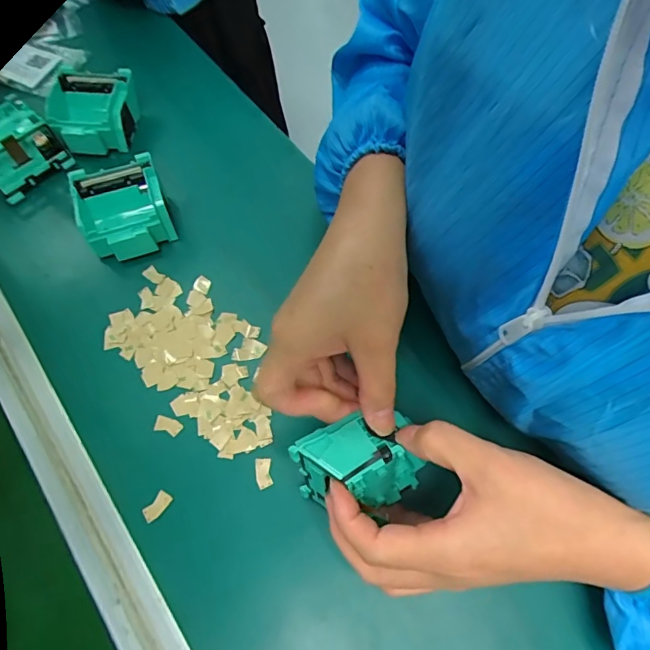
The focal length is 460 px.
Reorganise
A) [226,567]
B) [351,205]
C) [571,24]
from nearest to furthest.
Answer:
[571,24] < [351,205] < [226,567]

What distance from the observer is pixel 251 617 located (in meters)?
0.30

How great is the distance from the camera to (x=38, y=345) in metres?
0.38

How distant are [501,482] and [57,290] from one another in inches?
14.81

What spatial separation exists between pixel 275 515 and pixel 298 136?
1.12m

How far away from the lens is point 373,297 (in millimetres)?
245

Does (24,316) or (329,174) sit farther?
(24,316)

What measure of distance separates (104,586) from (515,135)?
0.36 metres

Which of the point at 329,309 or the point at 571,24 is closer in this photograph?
the point at 571,24

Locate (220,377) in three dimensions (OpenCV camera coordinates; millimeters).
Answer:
(-82, 41, 365)

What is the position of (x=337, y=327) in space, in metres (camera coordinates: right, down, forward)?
(0.007, 0.002, 0.245)

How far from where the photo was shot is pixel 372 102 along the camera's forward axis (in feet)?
0.94

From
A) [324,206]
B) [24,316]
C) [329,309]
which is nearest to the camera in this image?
[329,309]

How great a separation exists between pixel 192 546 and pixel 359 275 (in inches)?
8.69

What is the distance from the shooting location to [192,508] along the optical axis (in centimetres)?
32.6

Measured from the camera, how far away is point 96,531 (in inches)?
12.65

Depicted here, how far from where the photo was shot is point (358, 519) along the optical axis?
24.8 cm

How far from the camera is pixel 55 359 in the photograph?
37.2 cm

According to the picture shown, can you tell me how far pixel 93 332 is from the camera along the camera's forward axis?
38.2cm

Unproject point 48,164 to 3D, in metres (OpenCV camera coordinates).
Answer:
(-0.257, -0.149, 0.433)

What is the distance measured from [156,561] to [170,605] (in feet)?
0.09

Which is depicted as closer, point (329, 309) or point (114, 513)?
point (329, 309)

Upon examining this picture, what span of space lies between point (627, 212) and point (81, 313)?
0.38m
